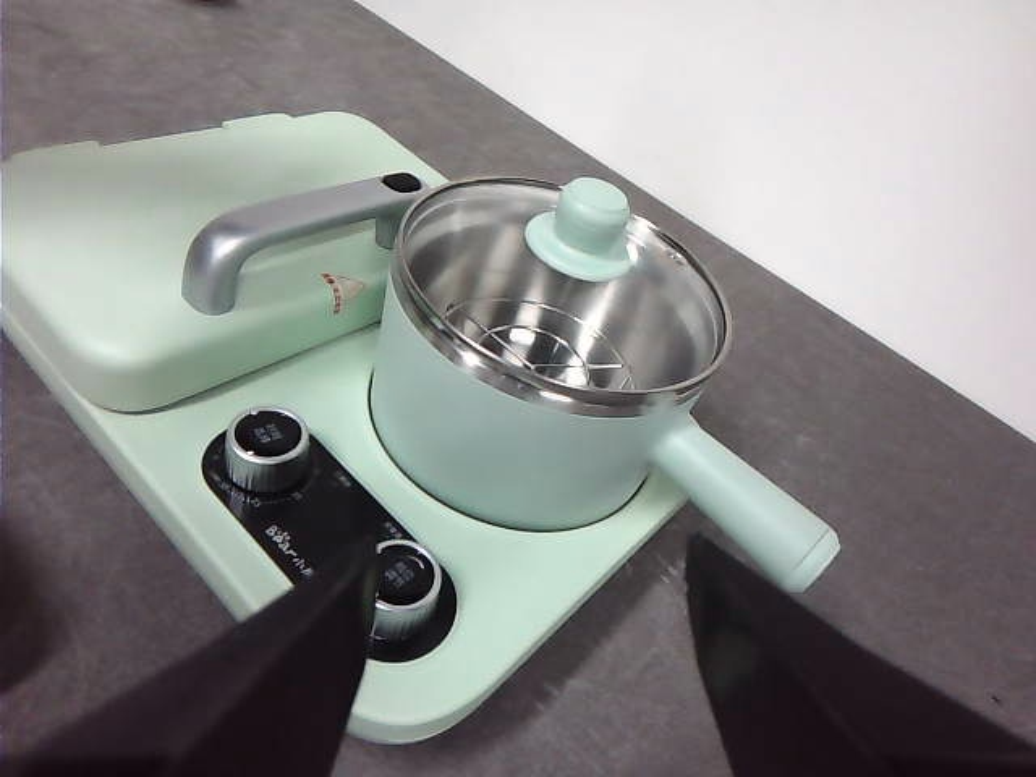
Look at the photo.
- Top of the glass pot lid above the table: 18.6 centimeters
